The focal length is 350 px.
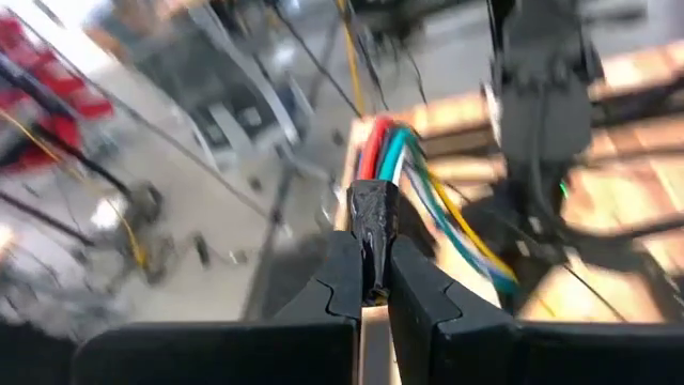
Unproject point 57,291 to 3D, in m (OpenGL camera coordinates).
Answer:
(-1.771, -0.586, -2.107)

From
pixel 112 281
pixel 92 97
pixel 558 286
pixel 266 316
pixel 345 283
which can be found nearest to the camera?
pixel 345 283

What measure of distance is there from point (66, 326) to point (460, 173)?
8.533ft

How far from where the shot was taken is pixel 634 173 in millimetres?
539

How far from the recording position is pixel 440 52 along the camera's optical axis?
250.9 cm

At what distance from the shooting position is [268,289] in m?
1.047

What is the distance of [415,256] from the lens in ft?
0.293

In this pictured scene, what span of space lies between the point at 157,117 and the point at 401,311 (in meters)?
4.203

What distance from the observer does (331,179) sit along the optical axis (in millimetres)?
2107

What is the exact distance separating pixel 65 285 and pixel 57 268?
0.978ft

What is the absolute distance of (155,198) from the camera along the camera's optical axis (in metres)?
2.750

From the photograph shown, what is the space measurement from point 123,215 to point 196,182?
22.56 inches

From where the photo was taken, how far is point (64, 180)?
3.364 meters

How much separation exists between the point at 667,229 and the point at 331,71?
2662 millimetres

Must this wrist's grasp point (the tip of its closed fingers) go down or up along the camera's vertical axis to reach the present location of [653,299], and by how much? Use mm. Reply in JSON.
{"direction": "down", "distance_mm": 112}

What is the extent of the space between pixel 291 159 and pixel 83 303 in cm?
161.8

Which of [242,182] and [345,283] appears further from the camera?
[242,182]

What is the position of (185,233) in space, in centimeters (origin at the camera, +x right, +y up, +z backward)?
(-109.8, -25.8, -237.4)

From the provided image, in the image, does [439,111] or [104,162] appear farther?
[104,162]

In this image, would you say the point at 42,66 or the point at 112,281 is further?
the point at 42,66

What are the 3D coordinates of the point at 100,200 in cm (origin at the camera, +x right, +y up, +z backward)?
(-203.1, -3.6, -285.5)

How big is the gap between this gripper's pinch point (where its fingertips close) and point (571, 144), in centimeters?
24.3

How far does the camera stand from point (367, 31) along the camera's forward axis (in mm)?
925

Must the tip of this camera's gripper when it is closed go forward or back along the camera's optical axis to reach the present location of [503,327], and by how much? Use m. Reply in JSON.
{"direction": "back", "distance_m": 0.068}

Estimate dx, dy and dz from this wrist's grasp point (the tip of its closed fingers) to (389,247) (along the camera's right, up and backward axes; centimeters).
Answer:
(0.2, 0.5, 1.4)

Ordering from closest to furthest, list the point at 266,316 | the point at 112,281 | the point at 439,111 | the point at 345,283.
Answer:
the point at 345,283, the point at 439,111, the point at 266,316, the point at 112,281

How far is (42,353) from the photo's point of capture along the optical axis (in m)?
1.853
